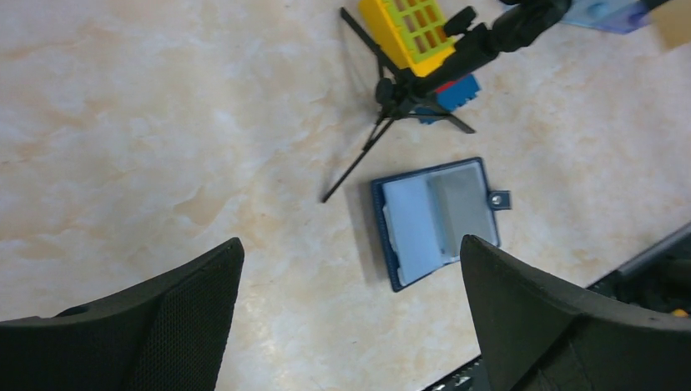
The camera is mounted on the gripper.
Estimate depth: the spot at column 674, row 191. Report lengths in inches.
roughly 20.3 in
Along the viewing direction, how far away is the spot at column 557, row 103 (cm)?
roughly 44.7 cm
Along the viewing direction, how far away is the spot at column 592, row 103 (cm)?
roughly 46.8 cm
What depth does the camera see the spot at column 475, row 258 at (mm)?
roughly 128 mm
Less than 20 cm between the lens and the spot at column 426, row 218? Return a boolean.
false
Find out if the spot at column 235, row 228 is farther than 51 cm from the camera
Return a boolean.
false
